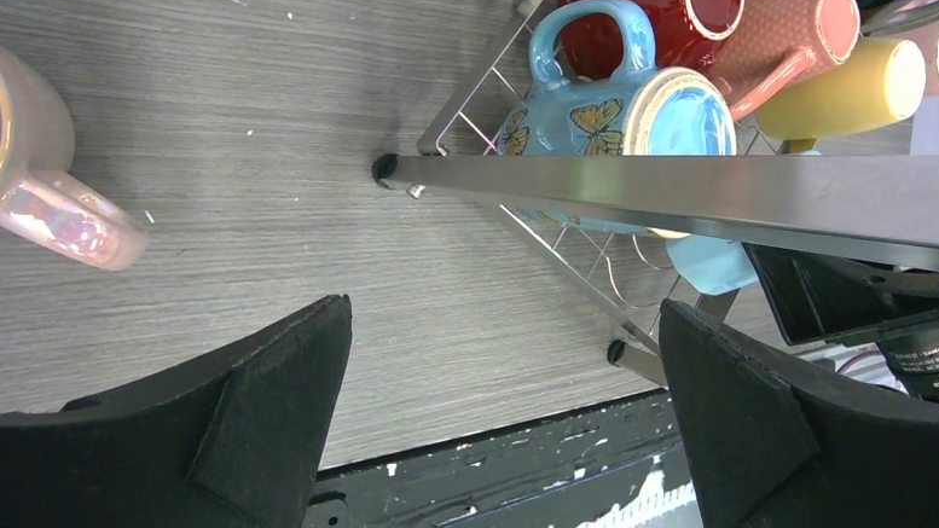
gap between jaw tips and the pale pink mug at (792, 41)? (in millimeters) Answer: 298
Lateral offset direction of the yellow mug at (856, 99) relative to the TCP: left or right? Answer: right
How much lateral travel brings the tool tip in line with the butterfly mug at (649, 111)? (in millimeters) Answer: right by 65
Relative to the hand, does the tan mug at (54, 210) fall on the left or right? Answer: left
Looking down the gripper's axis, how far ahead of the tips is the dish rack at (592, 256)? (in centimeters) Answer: 19.3
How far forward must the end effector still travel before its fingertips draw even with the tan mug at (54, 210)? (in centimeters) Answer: 4.2
